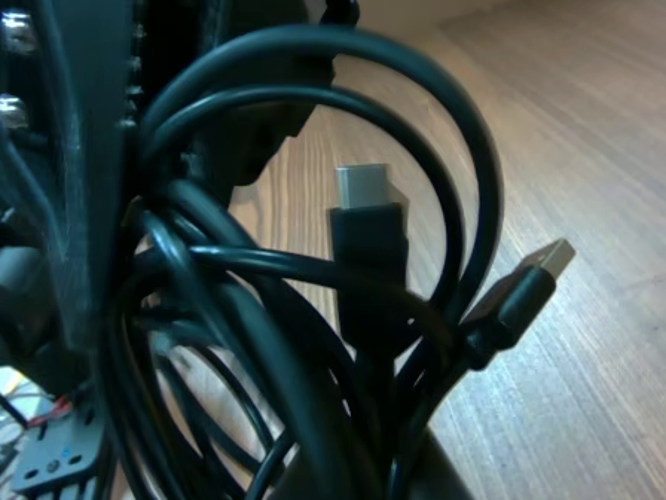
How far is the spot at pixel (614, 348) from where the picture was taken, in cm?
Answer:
31.5
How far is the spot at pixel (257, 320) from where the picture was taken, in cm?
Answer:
7.7
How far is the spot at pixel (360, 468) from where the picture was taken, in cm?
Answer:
7.2
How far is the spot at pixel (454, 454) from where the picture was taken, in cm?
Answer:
30.2
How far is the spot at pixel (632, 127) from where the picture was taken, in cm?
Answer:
47.0
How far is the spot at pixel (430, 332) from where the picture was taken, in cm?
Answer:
8.3
